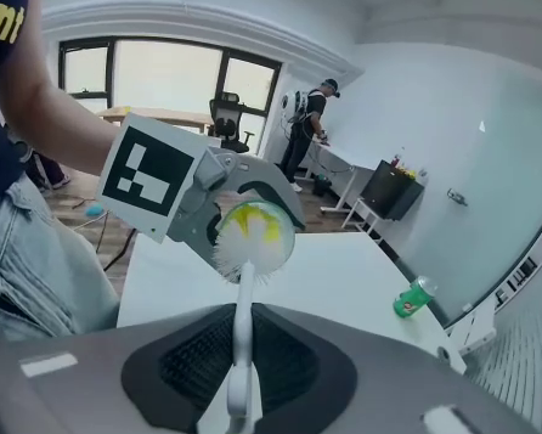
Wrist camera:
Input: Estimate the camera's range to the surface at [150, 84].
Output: roughly 2.04 metres
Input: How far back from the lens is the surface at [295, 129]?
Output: roughly 2.34 metres
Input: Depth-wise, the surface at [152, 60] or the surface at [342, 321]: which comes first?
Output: the surface at [342, 321]
